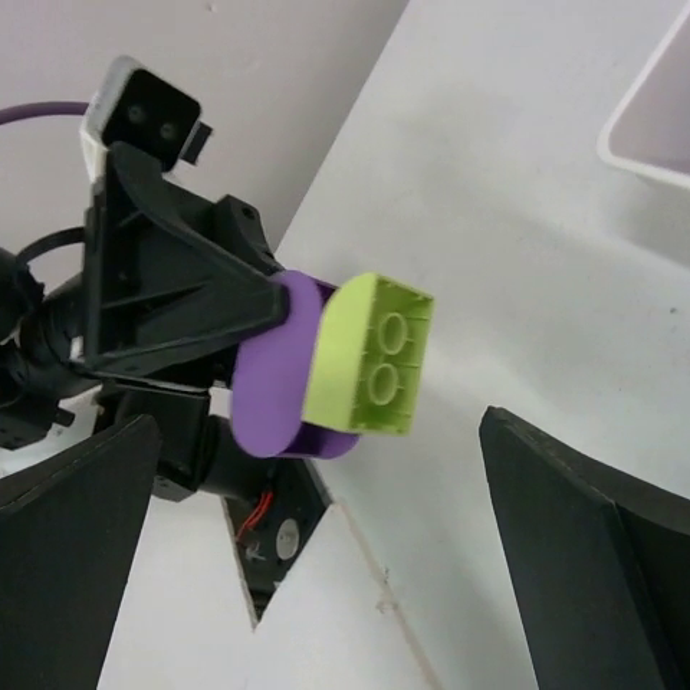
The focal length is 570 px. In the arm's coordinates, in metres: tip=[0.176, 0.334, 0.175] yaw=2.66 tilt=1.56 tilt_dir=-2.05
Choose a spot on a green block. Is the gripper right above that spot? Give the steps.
Green block: at (362, 384)
Spot straight below the gripper: (640, 544)
Offset right in the picture ≈ 0.001 m
Offset up in the picture ≈ 0.017 m
Picture right, in the arm's axes = (cos(yaw), sin(yaw)) = (cos(2.66), sin(2.66)) = (-0.886, 0.463)
Picture up, in the arm's axes = (-sin(yaw), cos(yaw)) = (-0.463, -0.886)
Move = offset right × picture right + offset up × picture up = 0.001 × (-0.886, 0.463) + 0.017 × (-0.463, -0.886) = (-0.009, -0.015) m
New position = tip + move = (0.176, 0.334) + (-0.009, -0.015) = (0.167, 0.319) m
Distance to move = √((-0.009)² + (-0.015)²) = 0.017 m
Lined up (within 0.02 m)? 0.017 < 0.02, so yes
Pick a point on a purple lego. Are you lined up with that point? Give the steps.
Purple lego: at (273, 360)
Spot straight below the gripper: (640, 544)
Offset right in the picture ≈ -0.027 m
Offset up in the picture ≈ 0.038 m
Picture right, in the arm's axes = (cos(yaw), sin(yaw)) = (cos(2.66), sin(2.66)) = (-0.886, 0.463)
Picture up, in the arm's axes = (-sin(yaw), cos(yaw)) = (-0.463, -0.886)
Move = offset right × picture right + offset up × picture up = -0.027 × (-0.886, 0.463) + 0.038 × (-0.463, -0.886) = (0.006, -0.046) m
New position = tip + move = (0.176, 0.334) + (0.006, -0.046) = (0.182, 0.288) m
Distance to move = √(0.006² + (-0.046)²) = 0.046 m
Lined up (within 0.02 m)? 0.046 ≥ 0.02, so no
